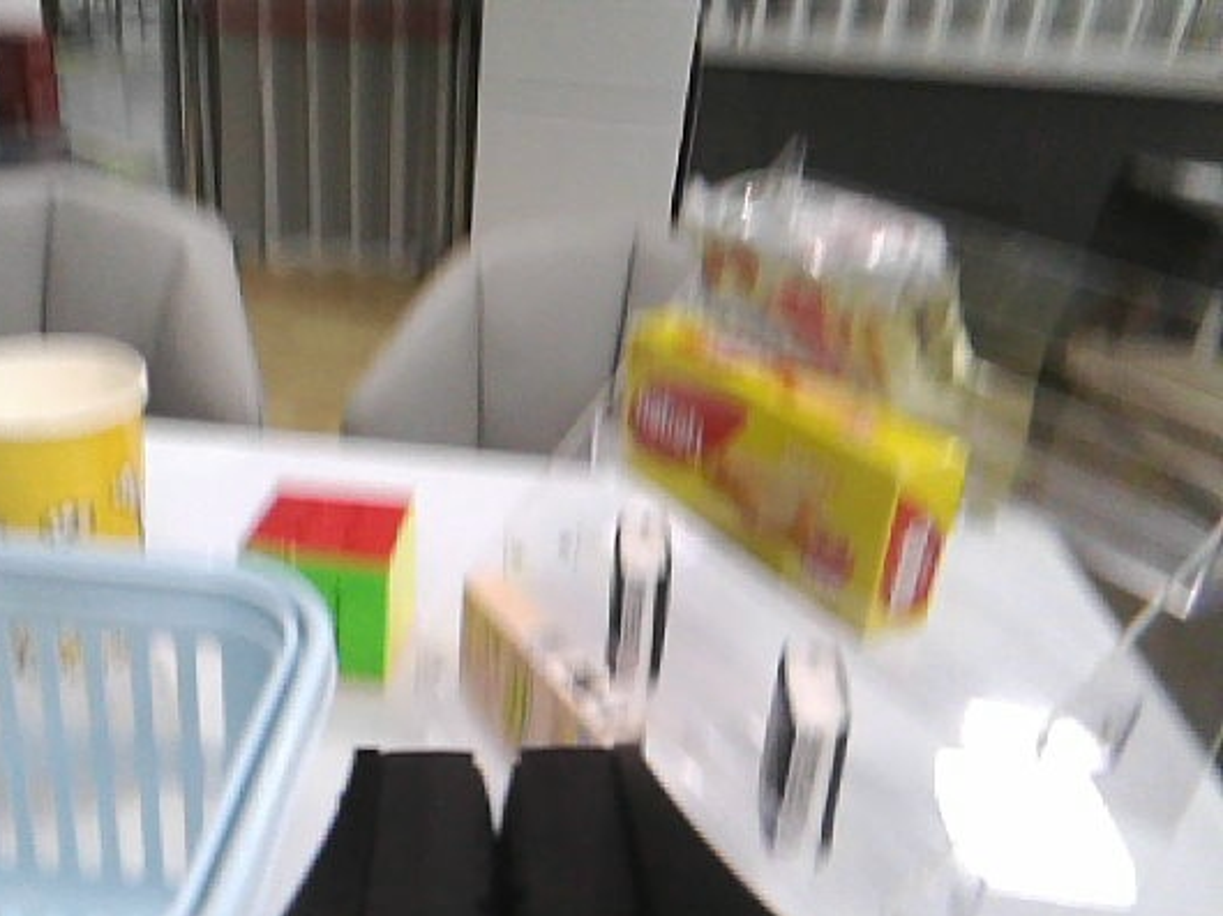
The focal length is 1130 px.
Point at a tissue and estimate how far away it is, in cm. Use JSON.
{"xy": [804, 753], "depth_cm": 44.4}
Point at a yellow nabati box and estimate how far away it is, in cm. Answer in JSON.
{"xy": [799, 471], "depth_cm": 49.9}
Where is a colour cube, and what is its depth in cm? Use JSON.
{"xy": [338, 566], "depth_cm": 63.6}
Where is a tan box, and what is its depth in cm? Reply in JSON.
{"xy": [518, 658], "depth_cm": 58.5}
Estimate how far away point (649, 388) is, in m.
0.591
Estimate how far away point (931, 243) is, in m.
0.488
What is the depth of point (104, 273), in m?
1.118
